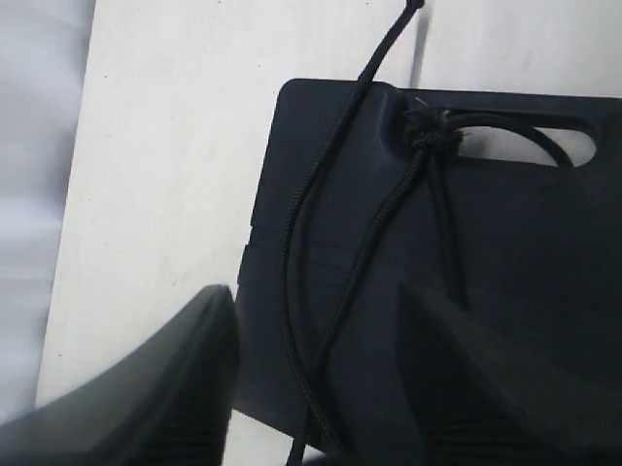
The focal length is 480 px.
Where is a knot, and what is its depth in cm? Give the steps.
Location: (426, 130)
Endpoints: (404, 125), (463, 138)
Size in the image = sqrt((463 - 404)**2 + (138 - 125)**2) = 60 px
True size ~ 3.1 cm
Depth = focal length * true size / size in the image = 480 * 3.1 / 60 = 24.8 cm
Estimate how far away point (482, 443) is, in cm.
6.3
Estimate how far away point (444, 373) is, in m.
0.08
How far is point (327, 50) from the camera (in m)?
0.36
